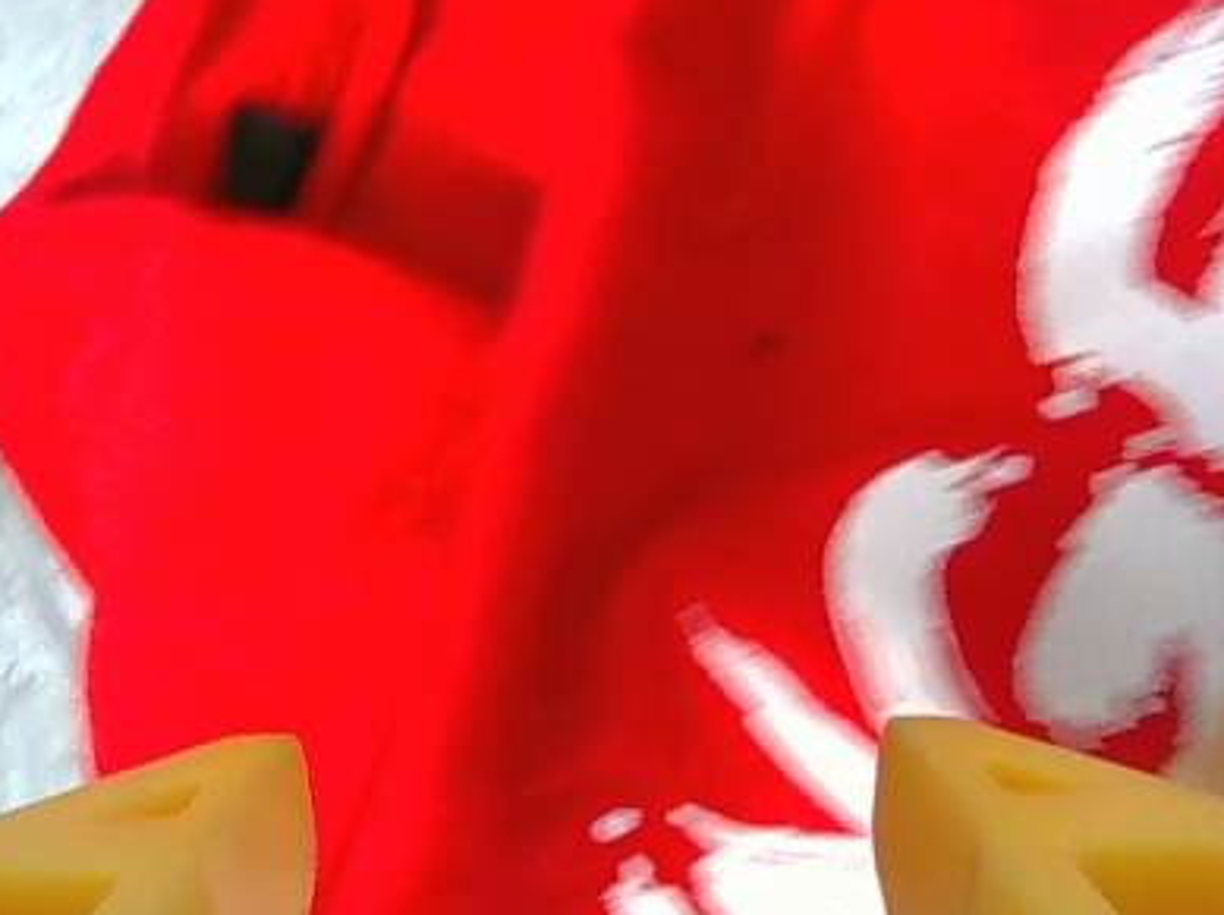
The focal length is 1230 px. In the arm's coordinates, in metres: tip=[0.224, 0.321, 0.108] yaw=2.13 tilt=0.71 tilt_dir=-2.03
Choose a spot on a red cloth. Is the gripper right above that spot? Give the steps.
Red cloth: at (932, 221)
Going straight down, the gripper lands at: (797, 672)
Error right in the image ≈ 0.020 m
Error up in the image ≈ 0.054 m
Image right, in the arm's axes = (cos(yaw), sin(yaw)) = (cos(2.13), sin(2.13)) = (-0.531, 0.848)
Image up, in the arm's axes = (-sin(yaw), cos(yaw)) = (-0.848, -0.531)
Move = error right × image right + error up × image up = 0.020 × (-0.531, 0.848) + 0.054 × (-0.848, -0.531) = (-0.056, -0.012) m
Target = tip + move = (0.224, 0.321) + (-0.056, -0.012) = (0.168, 0.309) m
Distance to move = √((-0.056)² + (-0.012)²) = 0.057 m
Lined up (within 0.02 m)? 0.057 ≥ 0.02, so no
